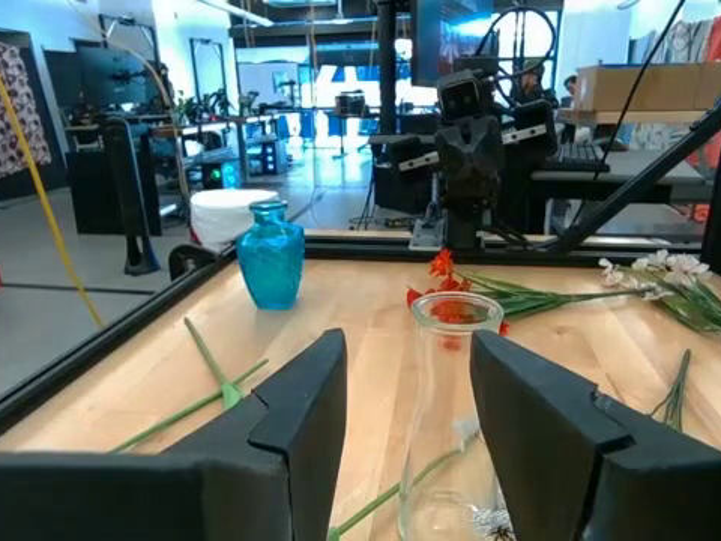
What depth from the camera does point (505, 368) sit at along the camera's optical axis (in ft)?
0.282

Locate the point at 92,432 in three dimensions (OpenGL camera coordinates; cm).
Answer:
(-21.2, -12.8, -38.4)

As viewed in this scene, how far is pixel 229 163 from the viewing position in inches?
207.50

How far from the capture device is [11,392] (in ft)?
1.350

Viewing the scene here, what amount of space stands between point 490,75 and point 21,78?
6577 mm

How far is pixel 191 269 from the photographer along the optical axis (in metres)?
0.708

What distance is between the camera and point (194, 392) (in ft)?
1.421

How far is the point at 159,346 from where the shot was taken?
1.704 ft

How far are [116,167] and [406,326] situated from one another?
10.929 feet

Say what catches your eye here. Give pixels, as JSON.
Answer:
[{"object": "clear glass vase", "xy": [454, 361]}]

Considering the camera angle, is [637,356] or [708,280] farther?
[708,280]

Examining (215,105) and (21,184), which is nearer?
(215,105)

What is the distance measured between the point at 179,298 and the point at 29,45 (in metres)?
6.414

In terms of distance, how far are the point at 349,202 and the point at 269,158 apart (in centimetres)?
128.8

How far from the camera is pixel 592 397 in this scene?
72mm

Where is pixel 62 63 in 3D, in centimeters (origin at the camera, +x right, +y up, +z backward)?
(-334.3, 231.7, -549.2)

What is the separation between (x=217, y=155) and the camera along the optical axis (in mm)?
5164

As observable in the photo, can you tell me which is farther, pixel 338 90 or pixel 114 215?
pixel 338 90
